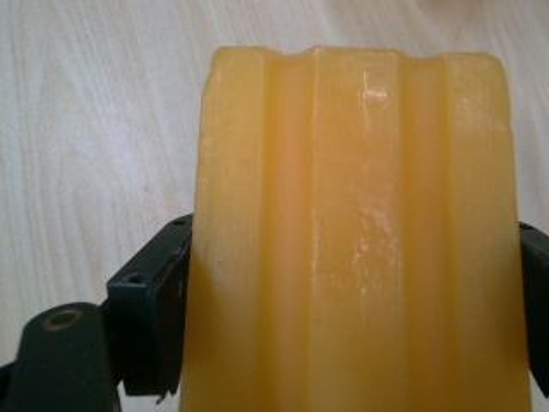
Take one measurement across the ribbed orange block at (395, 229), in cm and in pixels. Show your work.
Physical size ~ 6.8 cm
Edge pixels: (193, 229), (518, 229)
Size in the image = 518 - 193 = 325 px
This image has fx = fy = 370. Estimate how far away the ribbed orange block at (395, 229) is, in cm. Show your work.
Distance from the camera = focal length * physical size / size in the image = 370 * 6.8 / 325 = 7.7 cm
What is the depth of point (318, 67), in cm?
8.1
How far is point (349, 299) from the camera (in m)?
0.072
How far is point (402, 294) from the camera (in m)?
0.074
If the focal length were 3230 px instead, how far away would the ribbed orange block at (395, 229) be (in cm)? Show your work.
Distance from the camera = focal length * physical size / size in the image = 3230 * 6.8 / 325 = 67.6 cm
